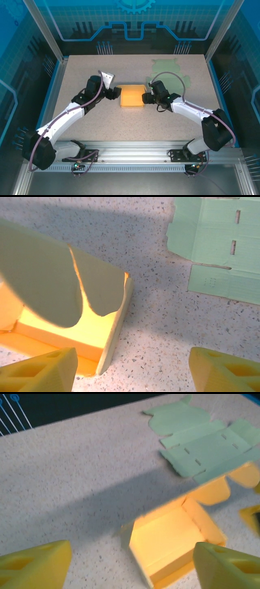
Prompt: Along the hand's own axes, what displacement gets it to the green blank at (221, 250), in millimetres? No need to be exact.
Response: Right: 112 millimetres / up: 37 millimetres / forward: 136 millimetres

